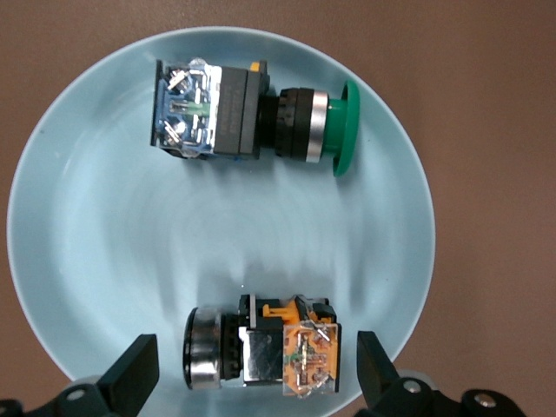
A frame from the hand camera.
Prompt: Which direction, left or right, aligns the end effector with the light blue plate near (130, 234)?
Response: left

Prompt: From the camera's perspective on the wrist, up or down to point at the light blue plate near (130, 234)?
Response: up

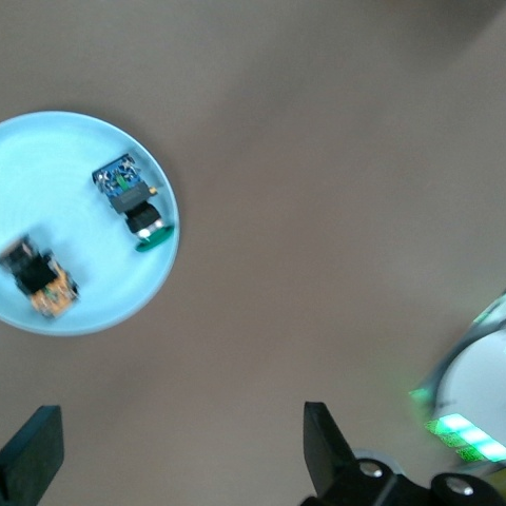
Prompt: Which direction, left or right, aligns the end effector with the light blue plate near (19, 181)?
Response: left

Prompt: From the camera's perspective on the wrist, up or down to point at the light blue plate near (19, 181)?
Response: up

